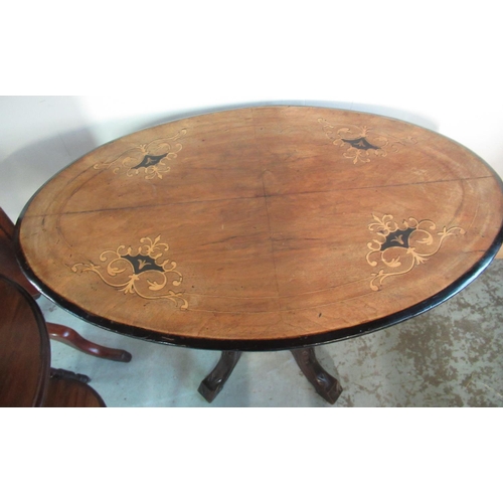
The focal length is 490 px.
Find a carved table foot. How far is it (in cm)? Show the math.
Location: (317, 374)
Endpoints: (297, 349), (336, 399)
Apparent size = sqrt((336 - 297)**2 + (399 - 349)**2) = 63 px
Physical size ~ 21.4 cm
Depth = focal length * physical size / apparent size = 490 * 21.4 / 63 = 166.4 cm
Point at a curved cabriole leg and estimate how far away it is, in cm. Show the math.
Location: (86, 344)
Endpoints: (47, 328), (130, 360)
Apparent size = sqrt((130 - 47)**2 + (360 - 328)**2) = 89 px
Physical size ~ 31.2 cm
Depth = focal length * physical size / apparent size = 490 * 31.2 / 89 = 171.8 cm
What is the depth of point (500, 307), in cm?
189.2
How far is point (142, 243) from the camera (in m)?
1.285
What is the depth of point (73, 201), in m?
1.392
